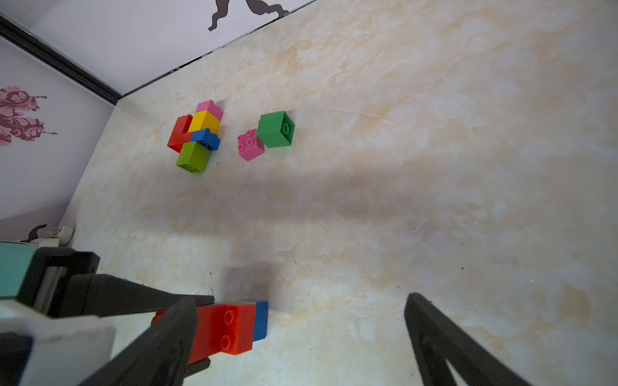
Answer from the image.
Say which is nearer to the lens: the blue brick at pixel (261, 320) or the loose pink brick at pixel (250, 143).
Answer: The blue brick
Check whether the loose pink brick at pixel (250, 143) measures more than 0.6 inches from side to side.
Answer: Yes
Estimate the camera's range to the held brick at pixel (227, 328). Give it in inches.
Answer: 7.0 inches
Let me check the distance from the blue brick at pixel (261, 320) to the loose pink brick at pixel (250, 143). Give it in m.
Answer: 0.206 meters
